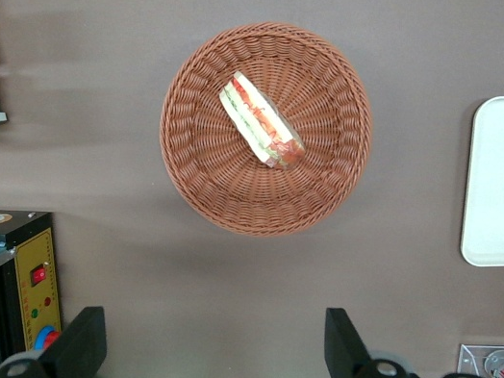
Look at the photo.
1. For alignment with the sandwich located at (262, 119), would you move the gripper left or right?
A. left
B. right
B
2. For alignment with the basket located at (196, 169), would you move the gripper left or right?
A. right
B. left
B
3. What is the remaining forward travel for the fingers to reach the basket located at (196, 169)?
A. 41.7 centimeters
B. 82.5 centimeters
A
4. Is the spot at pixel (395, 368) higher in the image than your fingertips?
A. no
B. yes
A
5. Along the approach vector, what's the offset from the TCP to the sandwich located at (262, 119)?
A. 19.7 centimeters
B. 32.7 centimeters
B
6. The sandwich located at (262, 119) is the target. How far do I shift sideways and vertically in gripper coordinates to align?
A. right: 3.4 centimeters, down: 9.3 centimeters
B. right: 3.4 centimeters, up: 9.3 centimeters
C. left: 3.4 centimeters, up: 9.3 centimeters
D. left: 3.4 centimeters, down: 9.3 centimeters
B
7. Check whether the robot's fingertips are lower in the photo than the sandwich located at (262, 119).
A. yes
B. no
A
